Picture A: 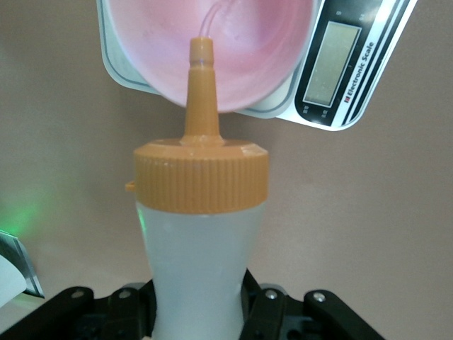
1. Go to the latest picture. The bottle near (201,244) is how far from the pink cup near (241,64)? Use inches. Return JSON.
{"result_in": 5.1}
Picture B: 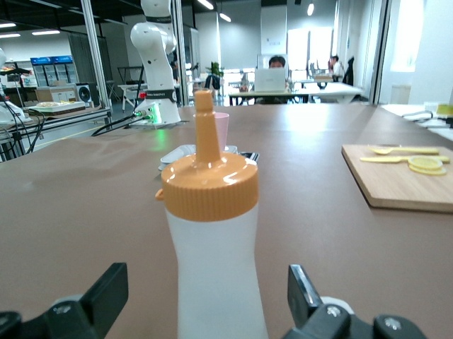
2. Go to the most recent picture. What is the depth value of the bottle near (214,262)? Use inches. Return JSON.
{"result_in": 5.6}
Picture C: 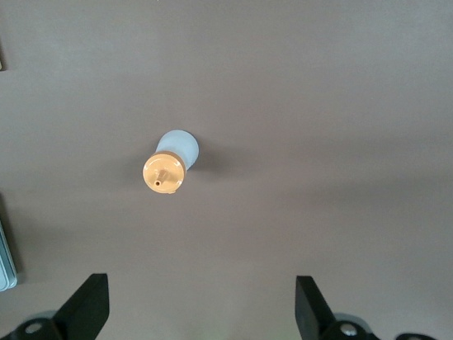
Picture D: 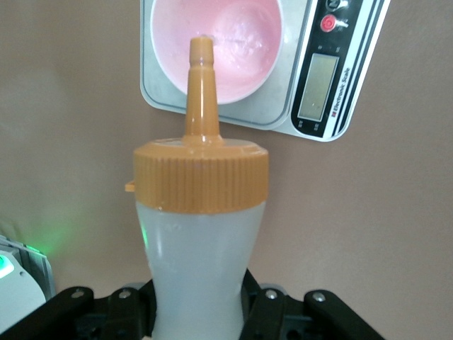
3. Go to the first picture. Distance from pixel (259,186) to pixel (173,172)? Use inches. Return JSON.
{"result_in": 1.5}
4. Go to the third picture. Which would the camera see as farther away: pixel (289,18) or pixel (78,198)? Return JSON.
{"result": "pixel (78,198)"}
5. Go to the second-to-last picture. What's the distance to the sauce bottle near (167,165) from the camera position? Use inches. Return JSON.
{"result_in": 16.0}
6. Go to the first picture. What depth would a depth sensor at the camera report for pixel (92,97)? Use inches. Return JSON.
{"result_in": 10.6}
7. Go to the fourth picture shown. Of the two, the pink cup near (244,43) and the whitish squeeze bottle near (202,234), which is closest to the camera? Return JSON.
{"result": "whitish squeeze bottle"}
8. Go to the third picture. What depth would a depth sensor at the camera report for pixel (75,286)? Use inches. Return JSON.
{"result_in": 25.1}
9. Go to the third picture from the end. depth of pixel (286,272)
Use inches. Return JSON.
{"result_in": 11.5}
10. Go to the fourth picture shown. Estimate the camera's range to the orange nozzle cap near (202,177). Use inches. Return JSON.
{"result_in": 3.4}
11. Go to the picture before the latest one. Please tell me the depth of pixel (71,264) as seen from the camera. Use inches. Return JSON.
{"result_in": 24.6}
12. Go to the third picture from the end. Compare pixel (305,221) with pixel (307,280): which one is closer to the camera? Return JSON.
{"result": "pixel (307,280)"}
